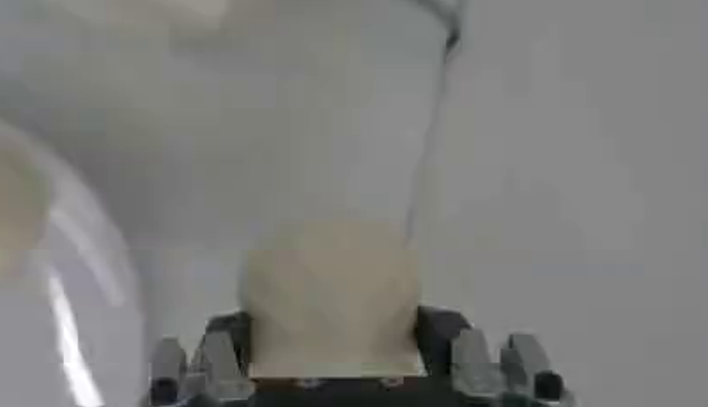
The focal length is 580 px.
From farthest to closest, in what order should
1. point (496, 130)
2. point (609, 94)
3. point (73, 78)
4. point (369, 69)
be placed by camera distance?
point (609, 94)
point (496, 130)
point (369, 69)
point (73, 78)

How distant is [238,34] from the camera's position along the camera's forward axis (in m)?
0.45

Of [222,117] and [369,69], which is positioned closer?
[222,117]

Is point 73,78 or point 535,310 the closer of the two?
point 73,78

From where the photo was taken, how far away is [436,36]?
0.56 metres

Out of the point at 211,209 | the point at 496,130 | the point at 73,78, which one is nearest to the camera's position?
the point at 73,78

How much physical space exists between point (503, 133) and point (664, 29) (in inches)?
12.45

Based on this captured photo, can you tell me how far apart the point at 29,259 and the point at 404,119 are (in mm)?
331

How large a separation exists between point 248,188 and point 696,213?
61.3 cm

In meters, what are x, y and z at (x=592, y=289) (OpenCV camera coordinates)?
(0.260, 0.094, 0.658)

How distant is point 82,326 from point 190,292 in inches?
3.12

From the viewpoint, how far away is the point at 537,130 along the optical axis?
0.62 meters

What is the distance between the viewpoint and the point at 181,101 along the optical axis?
1.384 feet

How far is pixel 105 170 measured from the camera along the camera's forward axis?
0.39 m

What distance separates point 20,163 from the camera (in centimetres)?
34.0

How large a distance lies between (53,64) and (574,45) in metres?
0.54

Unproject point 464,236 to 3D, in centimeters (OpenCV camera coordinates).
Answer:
(10.4, 3.1, 56.3)

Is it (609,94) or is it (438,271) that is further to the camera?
(609,94)

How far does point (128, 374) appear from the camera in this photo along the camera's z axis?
1.229 ft

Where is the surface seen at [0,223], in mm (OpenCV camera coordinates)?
(-221, 13, 343)

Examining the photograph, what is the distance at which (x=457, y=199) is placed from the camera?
562 millimetres

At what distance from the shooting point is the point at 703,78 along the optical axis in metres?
0.79

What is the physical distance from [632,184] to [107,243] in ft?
1.96
